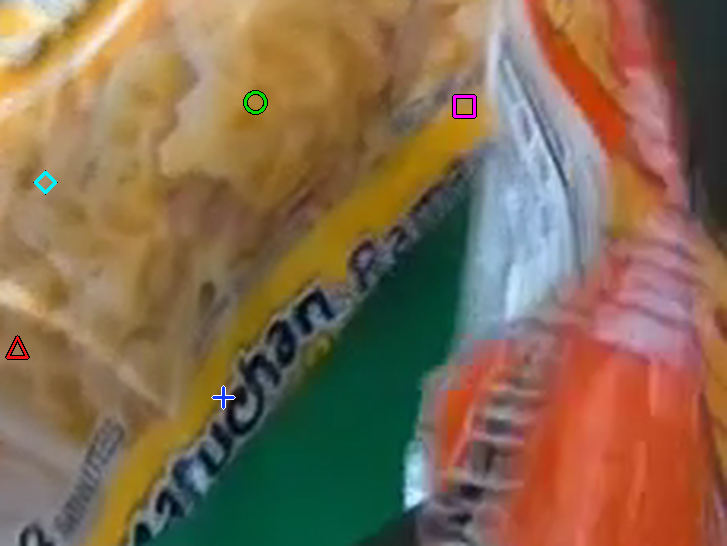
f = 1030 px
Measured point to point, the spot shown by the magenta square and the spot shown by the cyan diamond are 6.7 cm apart.
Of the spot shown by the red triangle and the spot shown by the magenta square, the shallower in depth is the spot shown by the red triangle.
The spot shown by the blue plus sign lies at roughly 14.3 cm from the camera.
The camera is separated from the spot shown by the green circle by 13.8 cm.
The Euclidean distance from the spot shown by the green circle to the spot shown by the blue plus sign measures 3.9 cm.
